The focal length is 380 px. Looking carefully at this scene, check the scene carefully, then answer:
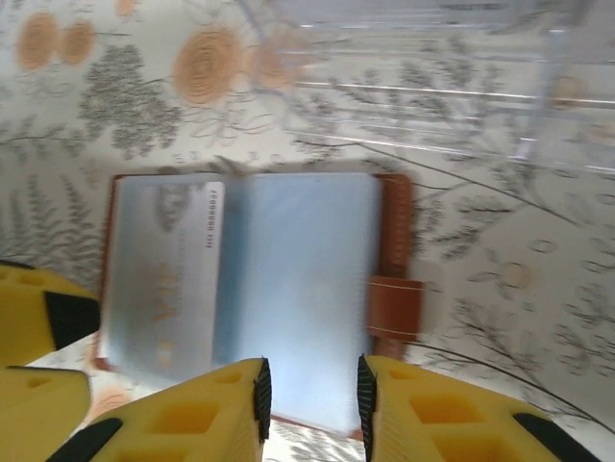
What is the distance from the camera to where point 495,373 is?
13.2 centimetres

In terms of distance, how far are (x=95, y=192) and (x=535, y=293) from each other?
0.735 feet

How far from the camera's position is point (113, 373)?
196 mm

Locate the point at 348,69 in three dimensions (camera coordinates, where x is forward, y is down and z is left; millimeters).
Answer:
(163, -70, -17)

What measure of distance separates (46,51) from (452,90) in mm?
258

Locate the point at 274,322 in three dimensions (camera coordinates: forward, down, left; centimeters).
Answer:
(15.1, 3.7, 1.5)

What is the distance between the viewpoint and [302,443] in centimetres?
15.5

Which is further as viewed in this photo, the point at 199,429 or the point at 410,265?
the point at 410,265

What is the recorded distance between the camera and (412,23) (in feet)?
0.506

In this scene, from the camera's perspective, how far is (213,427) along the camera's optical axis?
0.062 meters

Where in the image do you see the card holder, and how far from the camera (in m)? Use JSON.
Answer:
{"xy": [299, 279], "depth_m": 0.149}

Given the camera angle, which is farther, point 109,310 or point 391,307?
point 109,310

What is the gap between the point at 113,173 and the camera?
211 millimetres

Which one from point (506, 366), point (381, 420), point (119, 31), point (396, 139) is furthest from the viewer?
point (119, 31)

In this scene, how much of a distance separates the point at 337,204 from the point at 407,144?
0.124ft

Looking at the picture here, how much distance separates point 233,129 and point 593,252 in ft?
0.512

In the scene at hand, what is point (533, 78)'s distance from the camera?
13.6 centimetres

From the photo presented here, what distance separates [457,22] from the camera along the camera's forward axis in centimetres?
14.7
